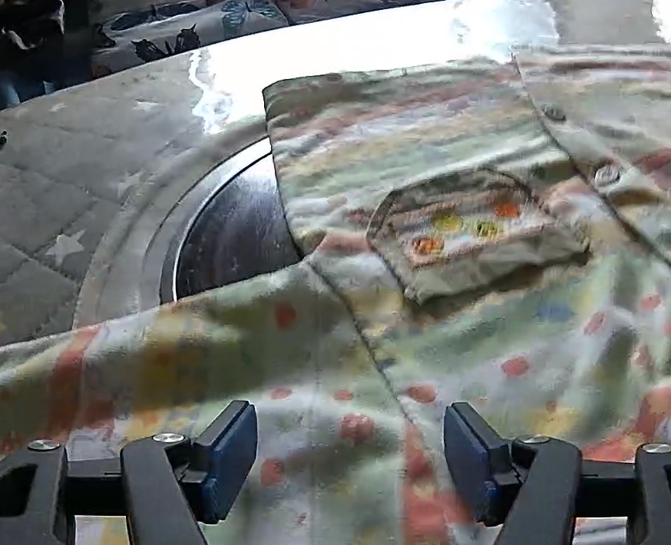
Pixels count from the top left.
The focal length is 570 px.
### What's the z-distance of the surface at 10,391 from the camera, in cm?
~19 cm

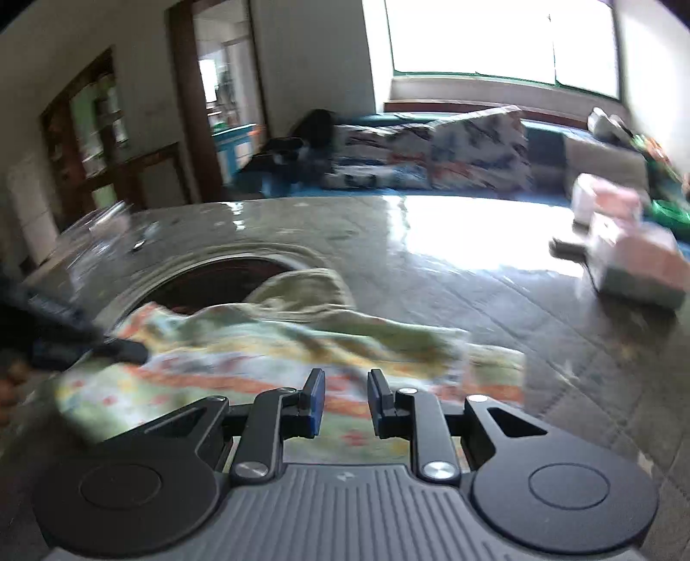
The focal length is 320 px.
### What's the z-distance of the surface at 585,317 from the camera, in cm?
~22 cm

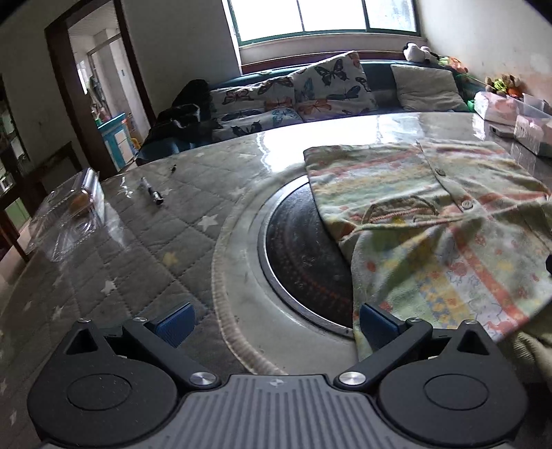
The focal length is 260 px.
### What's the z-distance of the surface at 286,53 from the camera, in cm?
~198 cm

